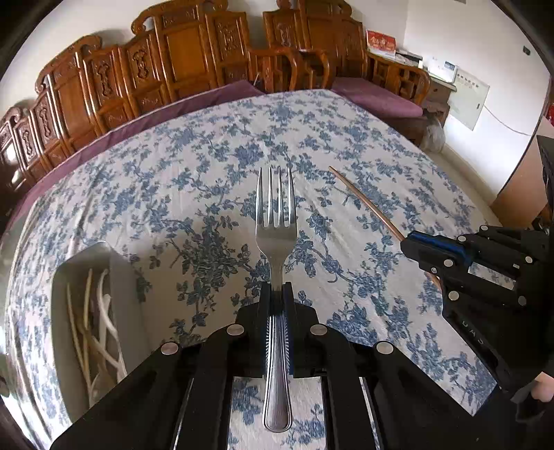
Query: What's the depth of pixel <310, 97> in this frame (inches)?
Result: Depth: 19.8 in.
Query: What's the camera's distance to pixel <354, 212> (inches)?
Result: 10.3 in, roughly.
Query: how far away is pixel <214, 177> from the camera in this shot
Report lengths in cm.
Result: Close to 30.5 cm.
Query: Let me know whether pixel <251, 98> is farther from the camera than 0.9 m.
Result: No.
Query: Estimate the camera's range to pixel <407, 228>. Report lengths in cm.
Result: About 24.7 cm.
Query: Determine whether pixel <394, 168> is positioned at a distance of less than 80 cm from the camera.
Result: Yes.
